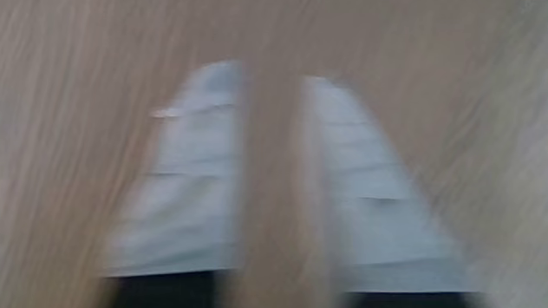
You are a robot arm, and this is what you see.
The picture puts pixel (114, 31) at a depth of 327 millimeters.
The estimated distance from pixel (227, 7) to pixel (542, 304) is 729 millimeters.
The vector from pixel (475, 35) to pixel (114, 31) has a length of 331 millimeters.
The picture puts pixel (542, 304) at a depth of 874 millimeters.
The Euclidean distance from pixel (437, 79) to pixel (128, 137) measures 286 millimeters.
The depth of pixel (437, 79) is 512 millimeters.
